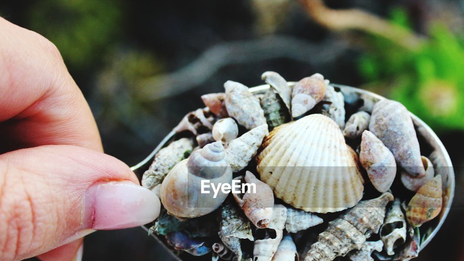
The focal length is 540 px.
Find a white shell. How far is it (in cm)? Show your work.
Location: (311, 166)
Endpoints: (269, 135), (359, 199)
Span in the image = sqrt((359 - 269)**2 + (199 - 135)**2) = 110 px
True span ~ 2.1 cm
Distance = focal length * true span / span in the image = 540 * 2.1 / 110 = 10.3 cm
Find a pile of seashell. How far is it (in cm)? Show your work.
Location: (296, 188)
Endpoints: (141, 183), (446, 183)
Span in the image = 446 - 141 = 305 px
True span ~ 5.9 cm
Distance = focal length * true span / span in the image = 540 * 5.9 / 305 = 10.4 cm
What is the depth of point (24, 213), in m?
0.10
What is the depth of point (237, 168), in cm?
10.5
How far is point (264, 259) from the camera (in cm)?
10.3
